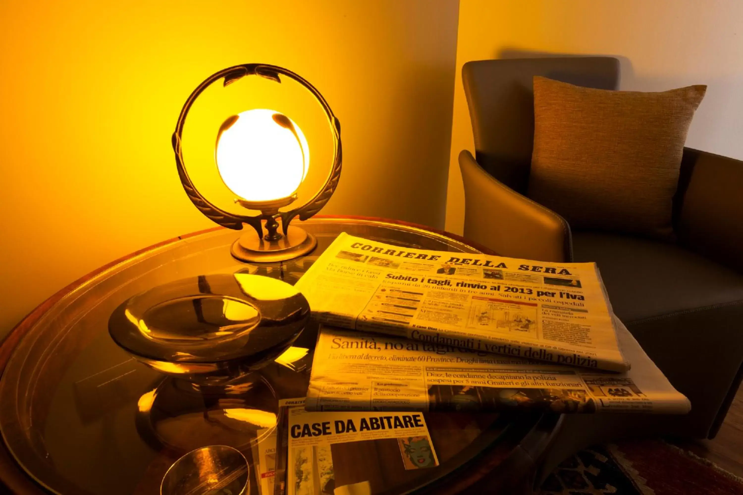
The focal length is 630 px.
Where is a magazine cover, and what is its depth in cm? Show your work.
Position in the image: (349, 442)
Opposite edges: (287, 455), (429, 438)
Span in pixels = sqrt((429 - 287)^2 + (455 - 438)^2) = 143 px
Actual span ≈ 16.0 cm
Depth = focal length * actual span / span in pixels = 630 * 16.0 / 143 = 70.5 cm
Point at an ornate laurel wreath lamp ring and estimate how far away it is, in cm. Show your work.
Position in the image: (250, 162)
Opposite edges: (244, 64), (278, 260)
Span in pixels = sqrt((278 - 244)^2 + (260 - 64)^2) = 199 px
Actual span ≈ 30.4 cm
Depth = focal length * actual span / span in pixels = 630 * 30.4 / 199 = 96.2 cm
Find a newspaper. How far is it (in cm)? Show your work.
Position in the image: (477, 379)
Opposite edges: (313, 370), (688, 400)
Span in pixels = sqrt((688 - 313)^2 + (400 - 370)^2) = 376 px
Actual span ≈ 41.3 cm
Depth = focal length * actual span / span in pixels = 630 * 41.3 / 376 = 69.2 cm
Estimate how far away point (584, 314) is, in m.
0.789
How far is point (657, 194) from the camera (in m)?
1.417
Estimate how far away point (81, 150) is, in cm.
107.2
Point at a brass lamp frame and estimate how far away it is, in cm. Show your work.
Position in the image: (267, 209)
Opposite edges: (239, 65), (278, 260)
Span in pixels = sqrt((278 - 239)^2 + (260 - 65)^2) = 199 px
Actual span ≈ 31.7 cm
Depth = focal length * actual span / span in pixels = 630 * 31.7 / 199 = 100.4 cm
